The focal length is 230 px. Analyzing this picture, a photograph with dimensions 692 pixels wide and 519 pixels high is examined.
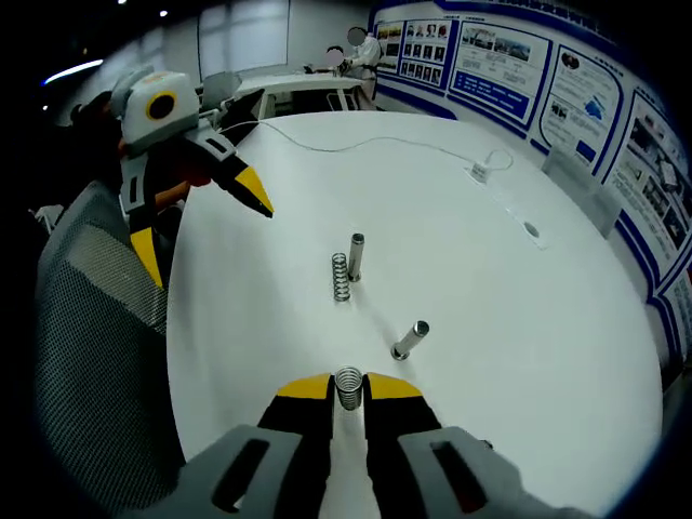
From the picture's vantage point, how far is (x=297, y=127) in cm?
53.4

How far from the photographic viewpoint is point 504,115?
150.0cm

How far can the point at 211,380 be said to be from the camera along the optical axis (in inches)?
6.22

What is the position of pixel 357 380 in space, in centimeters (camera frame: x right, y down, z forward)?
(0.4, 6.3, 11.7)

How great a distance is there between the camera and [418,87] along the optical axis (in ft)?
7.854

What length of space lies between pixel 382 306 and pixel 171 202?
644 millimetres

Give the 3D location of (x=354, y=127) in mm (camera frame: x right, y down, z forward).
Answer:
(9, -394, 552)

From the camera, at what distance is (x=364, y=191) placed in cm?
34.2

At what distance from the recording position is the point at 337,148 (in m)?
0.441

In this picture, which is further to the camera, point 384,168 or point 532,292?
point 384,168

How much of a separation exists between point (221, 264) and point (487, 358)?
0.310 metres

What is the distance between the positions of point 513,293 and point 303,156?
1.424 ft

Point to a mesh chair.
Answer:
[97, 324]

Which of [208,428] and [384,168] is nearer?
[208,428]

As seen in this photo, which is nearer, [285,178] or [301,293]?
[301,293]

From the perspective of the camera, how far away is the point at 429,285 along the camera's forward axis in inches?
9.52

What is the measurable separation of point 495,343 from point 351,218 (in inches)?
9.25

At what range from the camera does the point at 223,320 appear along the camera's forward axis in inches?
7.69
